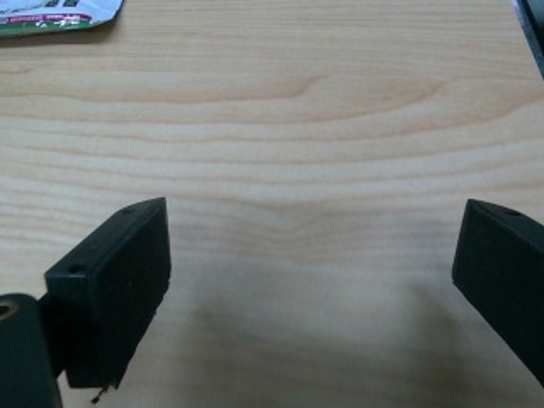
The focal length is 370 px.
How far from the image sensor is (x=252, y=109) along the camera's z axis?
0.152 metres

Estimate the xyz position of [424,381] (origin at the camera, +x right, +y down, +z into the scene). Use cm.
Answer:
(4.1, 4.8, 9.9)

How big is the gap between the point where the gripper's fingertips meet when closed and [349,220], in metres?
0.021

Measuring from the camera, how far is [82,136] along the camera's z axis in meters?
0.150

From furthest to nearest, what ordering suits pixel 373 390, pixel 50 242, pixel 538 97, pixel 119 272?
pixel 538 97 > pixel 50 242 > pixel 373 390 > pixel 119 272

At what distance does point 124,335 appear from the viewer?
72mm

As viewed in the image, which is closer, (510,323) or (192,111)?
(510,323)

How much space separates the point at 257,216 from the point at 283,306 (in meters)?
0.032

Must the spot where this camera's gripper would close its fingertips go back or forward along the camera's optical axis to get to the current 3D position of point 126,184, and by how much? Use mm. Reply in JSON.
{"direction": "forward", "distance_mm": 25}

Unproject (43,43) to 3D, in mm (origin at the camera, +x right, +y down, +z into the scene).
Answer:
(-114, -80, 184)

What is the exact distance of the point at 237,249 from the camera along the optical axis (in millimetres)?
122

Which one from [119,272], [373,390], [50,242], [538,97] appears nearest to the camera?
[119,272]

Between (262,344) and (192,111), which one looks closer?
(262,344)

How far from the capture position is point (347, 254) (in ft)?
0.391

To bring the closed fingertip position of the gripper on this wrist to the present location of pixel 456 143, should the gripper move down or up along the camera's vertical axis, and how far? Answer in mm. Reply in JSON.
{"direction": "up", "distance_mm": 29}

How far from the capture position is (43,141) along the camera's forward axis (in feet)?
0.494

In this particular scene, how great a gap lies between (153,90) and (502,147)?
5.63 inches

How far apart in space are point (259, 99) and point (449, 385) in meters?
0.121

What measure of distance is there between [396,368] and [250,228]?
61 millimetres

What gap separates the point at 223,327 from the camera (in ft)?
0.361

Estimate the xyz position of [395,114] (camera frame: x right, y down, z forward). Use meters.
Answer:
(0.049, -0.036, 0.147)

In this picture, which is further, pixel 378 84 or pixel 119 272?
pixel 378 84

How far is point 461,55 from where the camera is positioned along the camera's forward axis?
0.163 m

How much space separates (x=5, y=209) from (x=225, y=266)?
0.282 ft

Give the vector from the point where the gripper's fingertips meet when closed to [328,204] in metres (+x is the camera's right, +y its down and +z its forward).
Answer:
(0.010, -0.006, 0.016)

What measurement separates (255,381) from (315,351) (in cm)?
1.9

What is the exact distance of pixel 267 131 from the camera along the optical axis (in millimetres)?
146
